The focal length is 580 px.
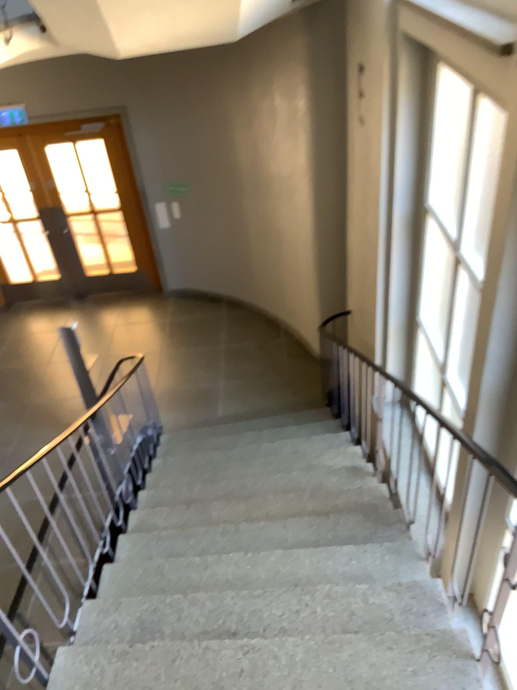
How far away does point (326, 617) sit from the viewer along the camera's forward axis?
2.41 meters

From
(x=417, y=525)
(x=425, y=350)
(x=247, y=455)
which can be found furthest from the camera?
(x=247, y=455)

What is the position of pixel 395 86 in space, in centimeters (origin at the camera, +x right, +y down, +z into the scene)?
(78, -141, 326)

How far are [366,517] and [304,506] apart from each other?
0.40 m

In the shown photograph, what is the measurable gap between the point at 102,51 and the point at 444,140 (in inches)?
88.8

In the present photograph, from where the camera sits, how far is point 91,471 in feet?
10.2

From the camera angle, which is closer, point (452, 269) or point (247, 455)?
point (452, 269)

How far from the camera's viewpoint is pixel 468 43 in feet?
7.11

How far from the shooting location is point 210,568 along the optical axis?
113 inches

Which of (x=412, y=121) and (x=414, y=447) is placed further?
(x=412, y=121)

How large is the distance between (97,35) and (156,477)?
9.56 ft

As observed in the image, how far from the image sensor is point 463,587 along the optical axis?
115 inches

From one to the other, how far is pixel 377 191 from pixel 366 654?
266 centimetres

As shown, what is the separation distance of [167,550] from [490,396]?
183cm

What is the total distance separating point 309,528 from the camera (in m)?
3.24

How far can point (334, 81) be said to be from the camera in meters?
4.35

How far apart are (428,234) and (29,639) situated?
316 centimetres

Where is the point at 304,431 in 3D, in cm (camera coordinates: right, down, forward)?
(39, 79, 488)

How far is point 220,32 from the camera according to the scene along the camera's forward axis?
3730mm

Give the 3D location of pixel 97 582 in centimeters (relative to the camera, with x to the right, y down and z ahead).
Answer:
(-78, 118, 281)

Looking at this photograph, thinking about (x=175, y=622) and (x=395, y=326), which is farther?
(x=395, y=326)

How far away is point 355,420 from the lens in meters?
4.34

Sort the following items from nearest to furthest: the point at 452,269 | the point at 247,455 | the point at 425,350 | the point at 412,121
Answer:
the point at 412,121 < the point at 452,269 < the point at 425,350 < the point at 247,455
